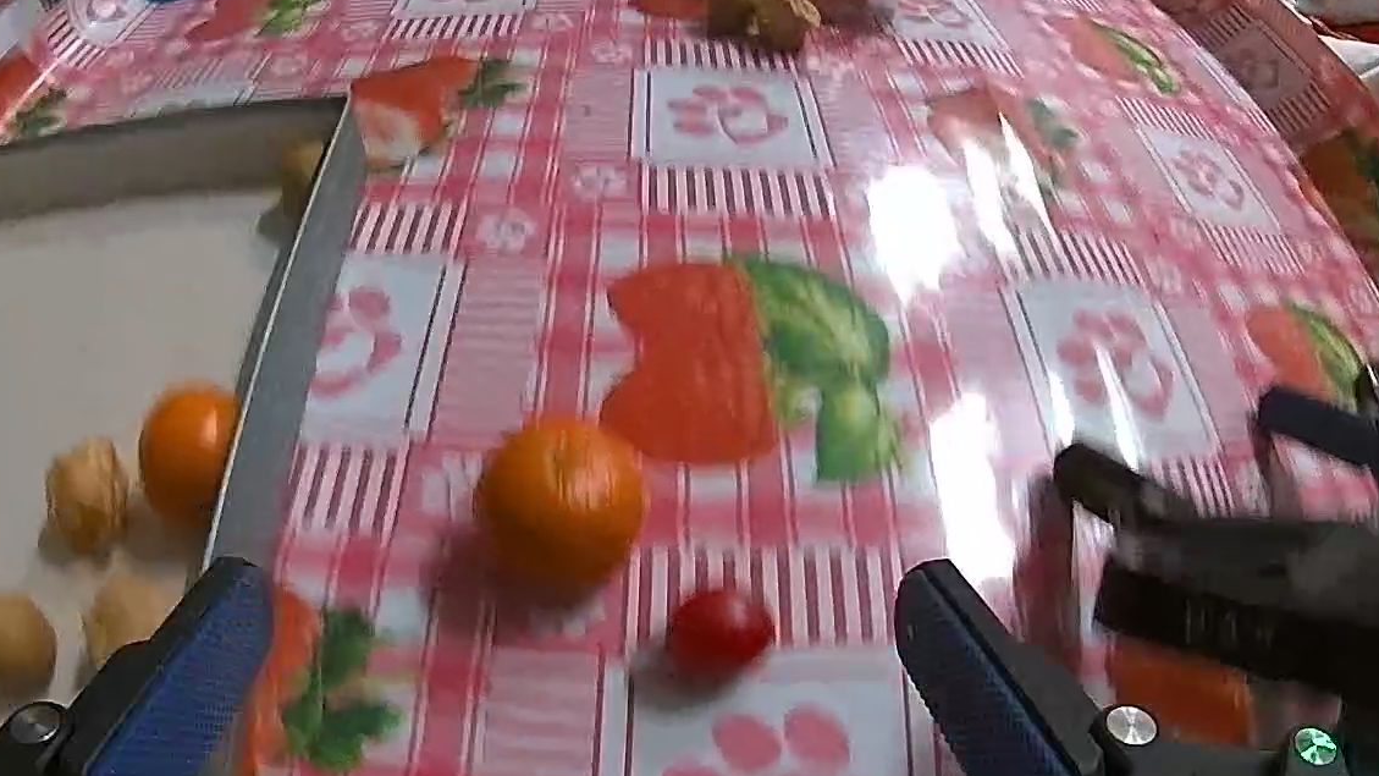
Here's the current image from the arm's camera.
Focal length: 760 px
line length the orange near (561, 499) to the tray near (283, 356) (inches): 3.4
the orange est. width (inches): 1.4
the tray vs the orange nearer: orange
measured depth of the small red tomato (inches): 5.8
